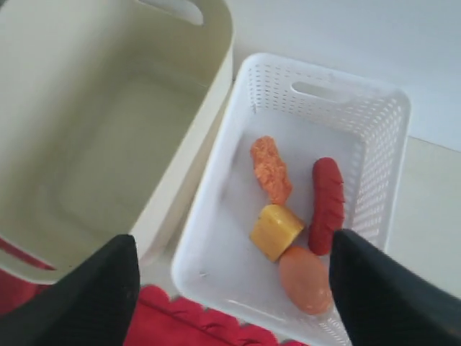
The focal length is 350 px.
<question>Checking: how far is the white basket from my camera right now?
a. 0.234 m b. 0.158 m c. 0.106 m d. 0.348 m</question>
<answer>d</answer>
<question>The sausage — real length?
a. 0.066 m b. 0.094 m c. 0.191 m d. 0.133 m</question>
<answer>b</answer>
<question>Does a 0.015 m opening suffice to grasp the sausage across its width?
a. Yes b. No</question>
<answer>b</answer>
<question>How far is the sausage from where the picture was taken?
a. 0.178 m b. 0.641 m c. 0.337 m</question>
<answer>c</answer>
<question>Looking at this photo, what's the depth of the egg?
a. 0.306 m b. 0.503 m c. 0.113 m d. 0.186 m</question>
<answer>a</answer>
